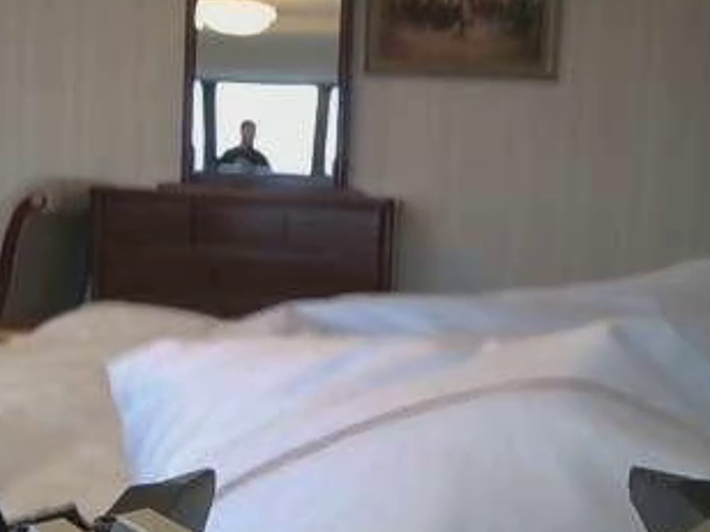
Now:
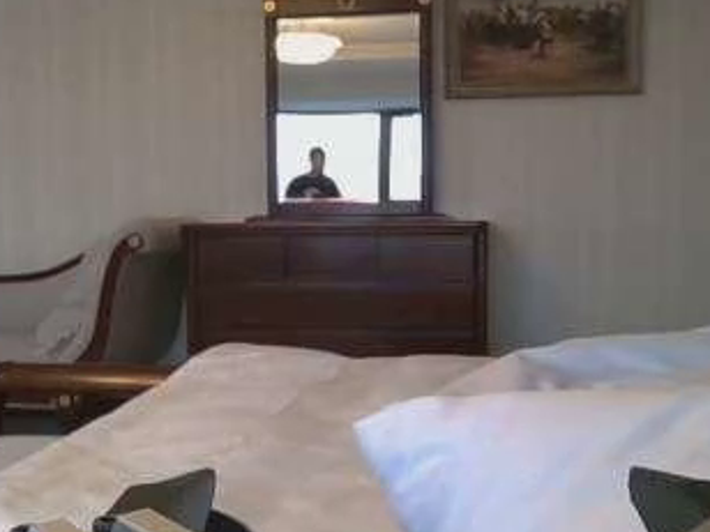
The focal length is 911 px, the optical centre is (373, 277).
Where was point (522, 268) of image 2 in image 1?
[431, 247]
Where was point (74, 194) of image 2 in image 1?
out of view
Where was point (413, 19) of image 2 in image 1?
out of view
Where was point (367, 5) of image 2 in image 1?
out of view
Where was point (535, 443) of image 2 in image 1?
[225, 380]
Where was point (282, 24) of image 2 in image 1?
out of view
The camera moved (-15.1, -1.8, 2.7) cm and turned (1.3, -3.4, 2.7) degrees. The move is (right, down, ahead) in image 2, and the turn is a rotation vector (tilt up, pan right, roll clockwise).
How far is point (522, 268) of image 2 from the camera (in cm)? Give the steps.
Match in image 1: (431, 247)
Lens distortion: small
Corrected for the turn = (431, 247) rotated by (-1.3, 3.4, -2.7) degrees = (484, 264)
Parallax in x = 484 - 522 = -38 px
Pixels from centre = 484 - 373 = 111 px
Depth = (focal length * move right - pixels from centre * move ahead) / parallax = (911 * (-15.1) - 111 * 2.7) / (-38) = (-13756.1 - 299.7) / (-38) = -14055.8 / (-38) = 369.9 cm
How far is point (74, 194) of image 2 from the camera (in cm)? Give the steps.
Match in image 1: out of view, so can't triangulate
Depth: about 398.1 cm
